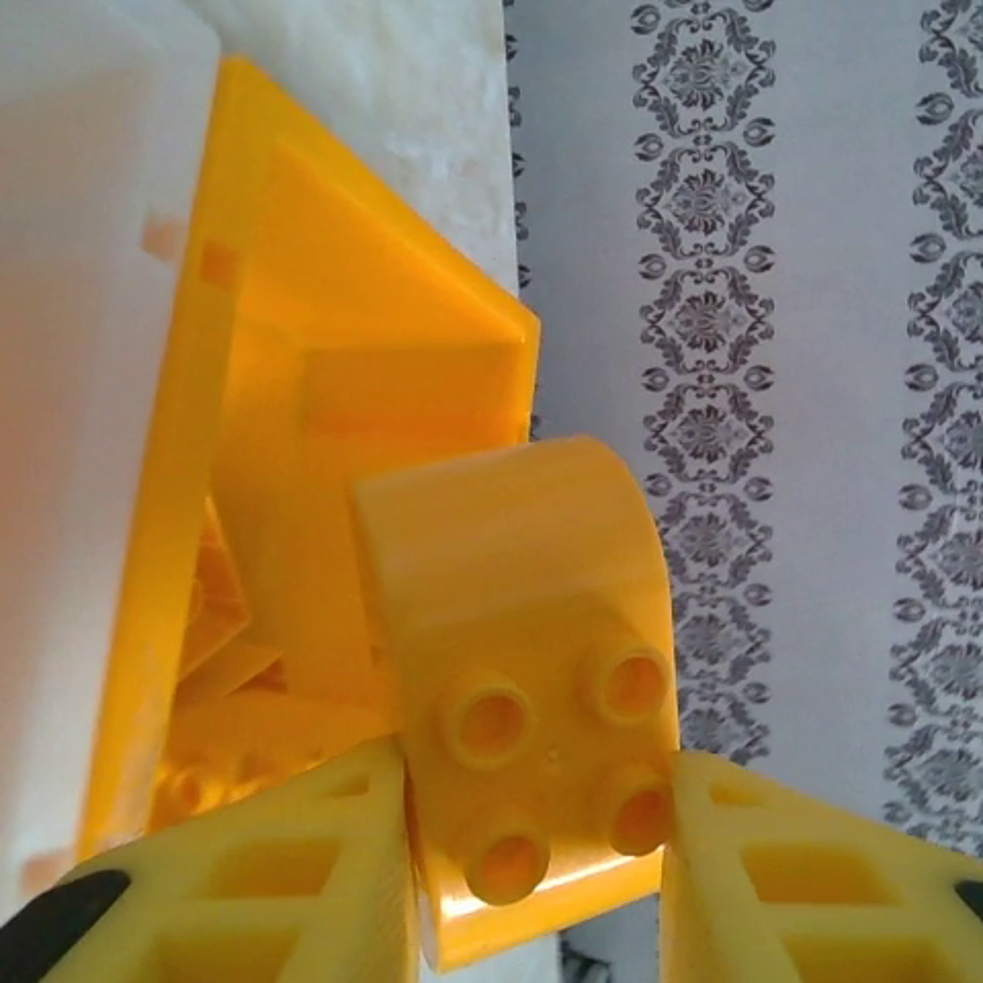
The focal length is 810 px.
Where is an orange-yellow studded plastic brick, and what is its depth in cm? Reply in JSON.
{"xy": [531, 699], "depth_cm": 8.4}
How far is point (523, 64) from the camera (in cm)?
42.5
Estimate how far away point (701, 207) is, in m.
0.405
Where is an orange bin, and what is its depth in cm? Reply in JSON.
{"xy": [334, 308], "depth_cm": 21.3}
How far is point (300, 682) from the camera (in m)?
0.237
